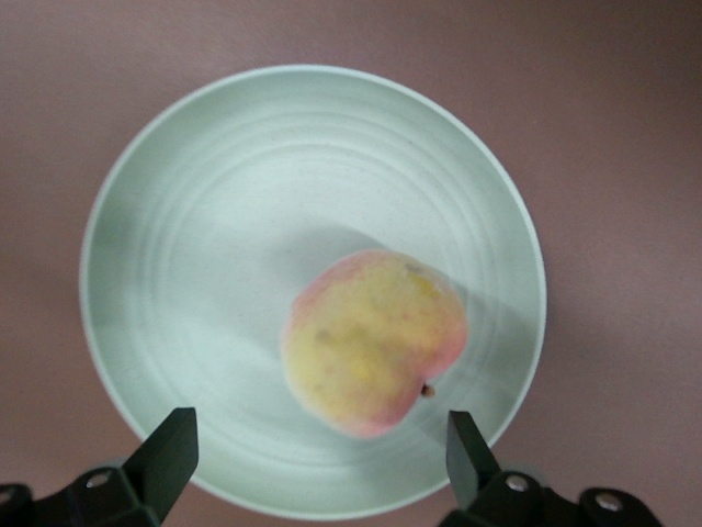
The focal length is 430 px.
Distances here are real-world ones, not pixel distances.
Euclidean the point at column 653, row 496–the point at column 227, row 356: 0.251 m
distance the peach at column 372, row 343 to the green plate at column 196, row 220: 0.120 m
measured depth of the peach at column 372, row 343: 0.168 m
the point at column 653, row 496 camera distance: 0.236 m
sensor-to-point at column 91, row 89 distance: 0.222 m
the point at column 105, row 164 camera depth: 0.229 m
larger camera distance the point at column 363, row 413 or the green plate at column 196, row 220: the green plate at column 196, row 220
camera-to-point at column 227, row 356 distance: 0.237 m
